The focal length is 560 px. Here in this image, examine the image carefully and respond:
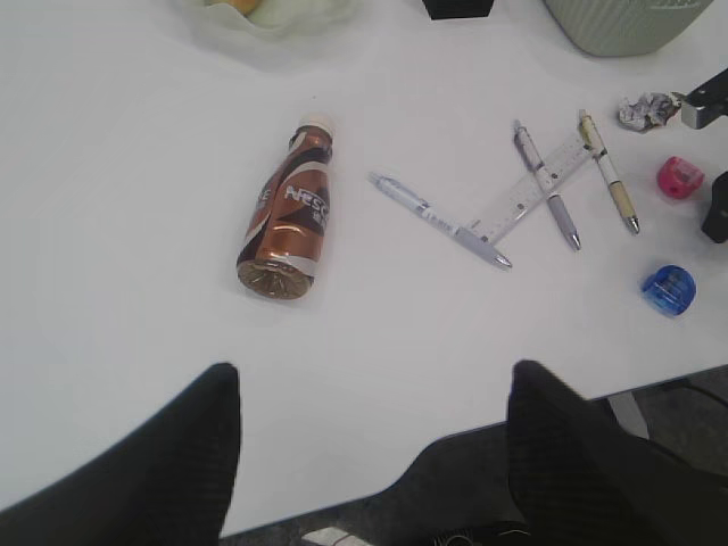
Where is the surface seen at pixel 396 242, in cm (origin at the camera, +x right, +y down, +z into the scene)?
(2.7, -1.0, 48.1)

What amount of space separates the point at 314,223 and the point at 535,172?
237 mm

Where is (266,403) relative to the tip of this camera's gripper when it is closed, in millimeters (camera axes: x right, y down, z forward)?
(-72, 75, 281)

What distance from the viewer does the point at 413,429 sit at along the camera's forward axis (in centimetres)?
41.0

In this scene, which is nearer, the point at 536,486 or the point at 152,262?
the point at 536,486

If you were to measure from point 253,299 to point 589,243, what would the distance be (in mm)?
306

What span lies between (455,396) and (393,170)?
0.694 ft

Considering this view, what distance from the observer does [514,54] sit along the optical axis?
0.62 meters

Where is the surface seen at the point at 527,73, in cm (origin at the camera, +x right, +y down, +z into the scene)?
(17.5, -19.5, 60.6)

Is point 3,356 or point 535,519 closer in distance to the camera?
point 535,519

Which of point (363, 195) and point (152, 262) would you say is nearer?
point (152, 262)

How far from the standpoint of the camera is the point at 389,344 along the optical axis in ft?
1.44

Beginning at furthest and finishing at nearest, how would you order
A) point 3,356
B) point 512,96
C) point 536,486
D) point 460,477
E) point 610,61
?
point 460,477 > point 610,61 > point 512,96 > point 3,356 > point 536,486

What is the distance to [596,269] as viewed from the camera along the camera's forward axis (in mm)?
501

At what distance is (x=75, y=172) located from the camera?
46.4 centimetres

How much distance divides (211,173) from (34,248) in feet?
0.48

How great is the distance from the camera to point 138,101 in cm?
50.7

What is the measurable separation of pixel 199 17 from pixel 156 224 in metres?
0.24

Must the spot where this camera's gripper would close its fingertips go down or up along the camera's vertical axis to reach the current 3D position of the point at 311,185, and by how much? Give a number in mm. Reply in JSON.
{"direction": "up", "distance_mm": 85}

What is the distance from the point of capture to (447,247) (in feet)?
1.60

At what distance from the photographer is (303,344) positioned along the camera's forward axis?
0.43 m

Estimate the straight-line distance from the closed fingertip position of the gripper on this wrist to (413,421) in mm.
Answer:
308

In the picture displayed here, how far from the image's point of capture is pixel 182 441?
0.09 m

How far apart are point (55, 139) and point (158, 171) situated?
0.294ft

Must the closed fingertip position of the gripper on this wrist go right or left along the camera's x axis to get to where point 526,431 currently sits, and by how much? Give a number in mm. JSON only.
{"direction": "right", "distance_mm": 29}

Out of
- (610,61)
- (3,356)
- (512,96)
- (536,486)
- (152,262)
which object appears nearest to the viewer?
(536,486)

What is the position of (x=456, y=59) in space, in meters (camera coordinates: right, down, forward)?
(0.098, -0.208, 0.600)
